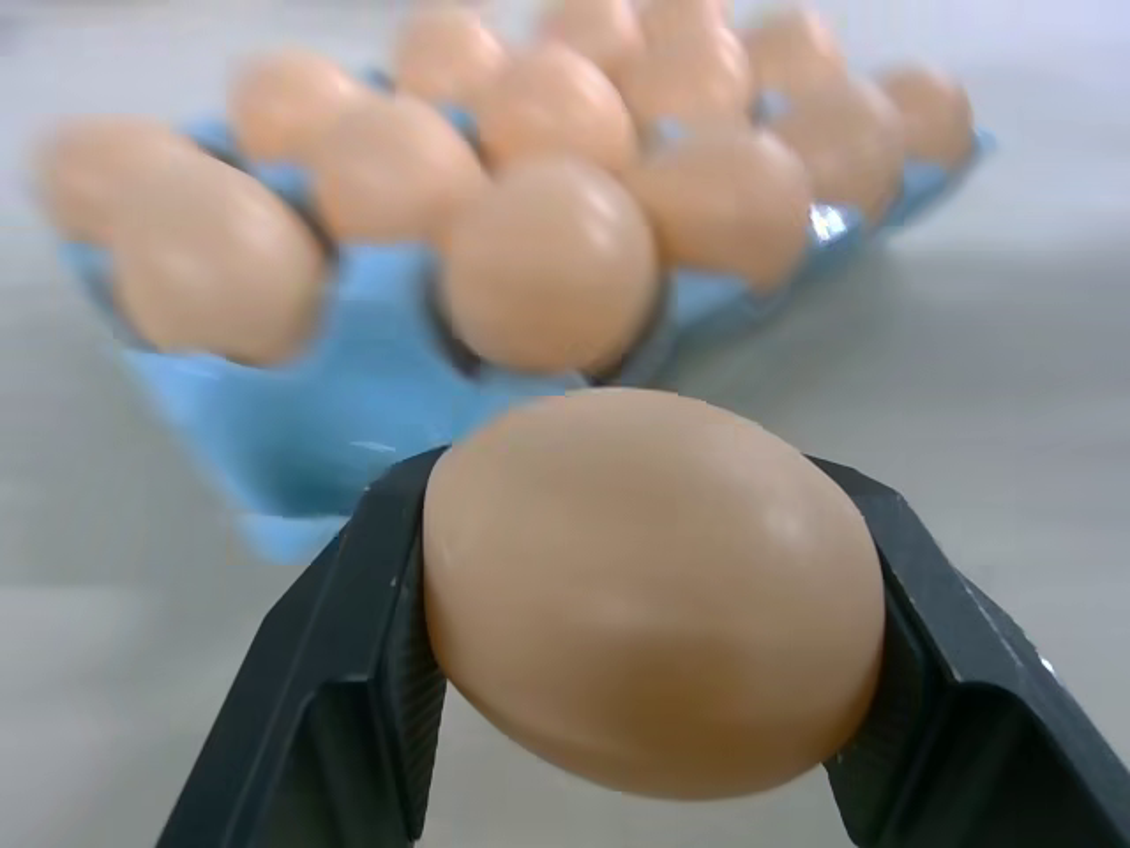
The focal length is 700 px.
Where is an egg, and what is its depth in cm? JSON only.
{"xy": [654, 587], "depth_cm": 6.1}
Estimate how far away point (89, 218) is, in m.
0.151
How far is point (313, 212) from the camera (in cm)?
15.2
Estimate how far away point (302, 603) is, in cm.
6.4
